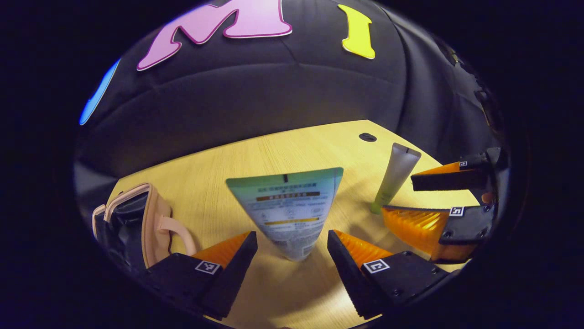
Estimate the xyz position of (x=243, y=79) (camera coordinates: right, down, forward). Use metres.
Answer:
(-0.114, -0.237, 0.276)

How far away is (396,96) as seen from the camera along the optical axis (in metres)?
0.43

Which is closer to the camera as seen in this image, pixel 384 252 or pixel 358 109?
pixel 384 252

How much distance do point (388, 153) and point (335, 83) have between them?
270 mm

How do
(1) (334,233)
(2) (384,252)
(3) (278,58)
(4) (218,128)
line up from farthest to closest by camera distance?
(4) (218,128)
(3) (278,58)
(1) (334,233)
(2) (384,252)

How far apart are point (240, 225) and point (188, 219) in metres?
0.10

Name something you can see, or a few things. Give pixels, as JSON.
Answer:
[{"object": "wide green-and-white tube", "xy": [288, 208]}, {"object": "wooden table", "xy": [205, 174]}, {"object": "slim tube", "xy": [395, 176]}, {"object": "pink suitcase", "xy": [137, 219]}]

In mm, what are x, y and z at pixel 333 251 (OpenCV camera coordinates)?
(40, 91, 113)

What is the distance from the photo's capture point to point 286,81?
0.31 metres

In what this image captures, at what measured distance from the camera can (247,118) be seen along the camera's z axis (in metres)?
0.36

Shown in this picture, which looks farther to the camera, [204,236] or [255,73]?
[255,73]

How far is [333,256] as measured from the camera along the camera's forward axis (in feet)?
0.36

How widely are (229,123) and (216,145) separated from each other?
0.275ft

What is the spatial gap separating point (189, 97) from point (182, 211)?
290mm

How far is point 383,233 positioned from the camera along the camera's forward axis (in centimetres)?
16.6

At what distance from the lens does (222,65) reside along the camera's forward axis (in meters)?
0.23

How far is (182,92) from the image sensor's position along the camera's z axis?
0.751ft

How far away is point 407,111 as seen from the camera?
480 millimetres
